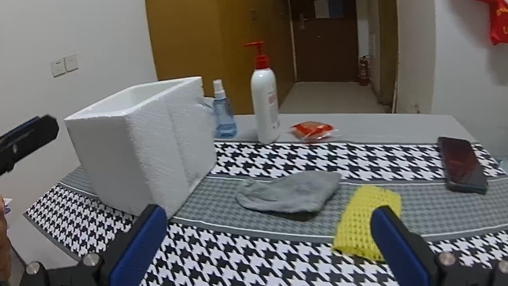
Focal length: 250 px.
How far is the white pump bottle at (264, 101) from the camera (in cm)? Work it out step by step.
True size ~ 19.9 cm
Edges: (257, 41), (270, 143)
Apparent size = sqrt((270 - 257)**2 + (143 - 41)**2) = 103 px
Depth = focal length * true size / apparent size = 250 * 19.9 / 103 = 48.3 cm
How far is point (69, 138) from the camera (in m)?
0.99
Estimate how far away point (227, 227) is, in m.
0.30
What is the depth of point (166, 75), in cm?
167.0
